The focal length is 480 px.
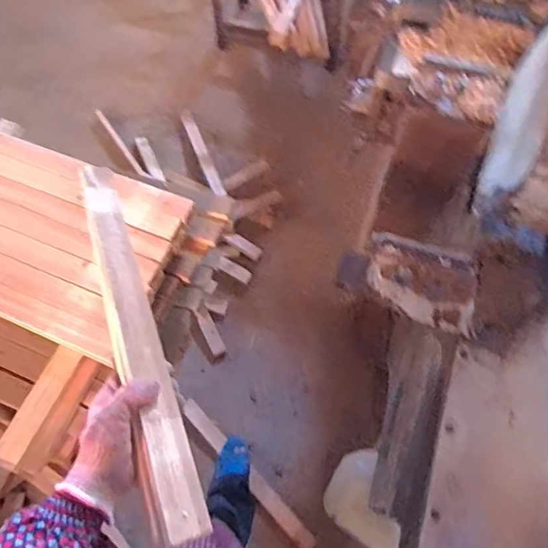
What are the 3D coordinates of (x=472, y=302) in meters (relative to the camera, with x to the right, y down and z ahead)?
(0.273, 0.039, 0.668)

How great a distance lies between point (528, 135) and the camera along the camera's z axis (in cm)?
62.0

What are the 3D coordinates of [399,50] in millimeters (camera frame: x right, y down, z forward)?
(243, -430, 932)

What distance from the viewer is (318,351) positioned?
1.50 meters

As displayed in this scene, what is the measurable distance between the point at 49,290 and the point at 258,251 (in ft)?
3.19

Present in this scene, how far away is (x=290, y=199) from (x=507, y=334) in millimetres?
1447

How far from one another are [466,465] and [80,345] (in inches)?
22.50

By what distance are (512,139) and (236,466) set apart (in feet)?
3.58

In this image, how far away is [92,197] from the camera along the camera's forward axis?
0.68 m

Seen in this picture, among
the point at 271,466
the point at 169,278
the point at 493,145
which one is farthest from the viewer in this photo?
the point at 271,466

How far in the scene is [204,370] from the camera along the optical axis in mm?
1531

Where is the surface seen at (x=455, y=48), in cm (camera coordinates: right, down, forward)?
(33.9, -42.2, 90.7)

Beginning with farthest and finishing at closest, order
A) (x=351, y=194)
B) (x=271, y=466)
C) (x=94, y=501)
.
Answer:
1. (x=351, y=194)
2. (x=271, y=466)
3. (x=94, y=501)

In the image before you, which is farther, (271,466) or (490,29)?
(271,466)

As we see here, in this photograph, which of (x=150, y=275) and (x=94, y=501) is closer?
(x=94, y=501)

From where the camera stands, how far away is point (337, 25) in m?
2.04

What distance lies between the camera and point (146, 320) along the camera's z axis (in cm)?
57.7

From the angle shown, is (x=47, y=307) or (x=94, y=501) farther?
(x=47, y=307)

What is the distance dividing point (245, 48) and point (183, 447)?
2138mm

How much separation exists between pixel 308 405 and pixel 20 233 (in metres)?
0.94

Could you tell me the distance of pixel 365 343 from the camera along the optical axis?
1.46 metres

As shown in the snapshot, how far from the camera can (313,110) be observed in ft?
7.59

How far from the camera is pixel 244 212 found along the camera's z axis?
1.78 metres
